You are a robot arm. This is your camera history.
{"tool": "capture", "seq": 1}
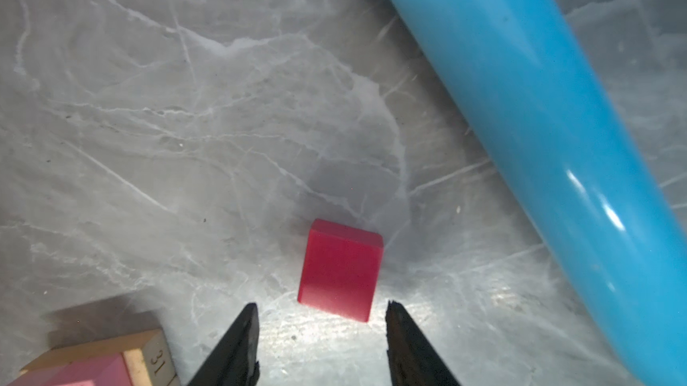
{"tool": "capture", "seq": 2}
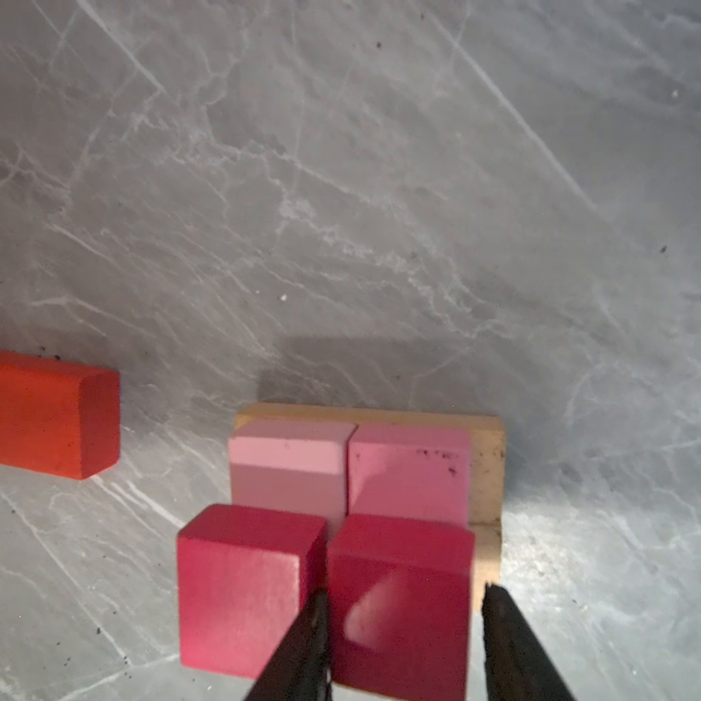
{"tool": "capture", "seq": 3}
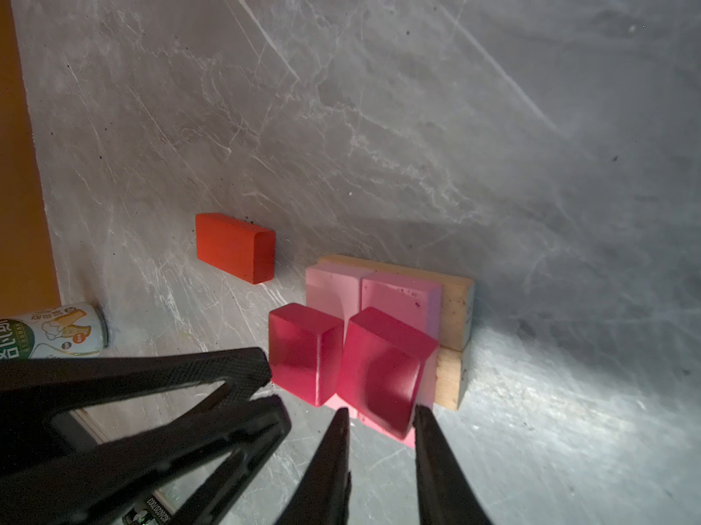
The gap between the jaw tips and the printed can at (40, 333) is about 41.2 centimeters.
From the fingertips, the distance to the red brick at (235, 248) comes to 13.3 centimeters.
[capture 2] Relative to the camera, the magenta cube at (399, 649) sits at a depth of 8.6 centimeters.
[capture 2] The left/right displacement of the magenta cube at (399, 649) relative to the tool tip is 0.1 centimeters left.
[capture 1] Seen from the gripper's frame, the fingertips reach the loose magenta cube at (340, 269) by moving 0.8 centimeters right, 0.4 centimeters up and 1.6 centimeters forward.
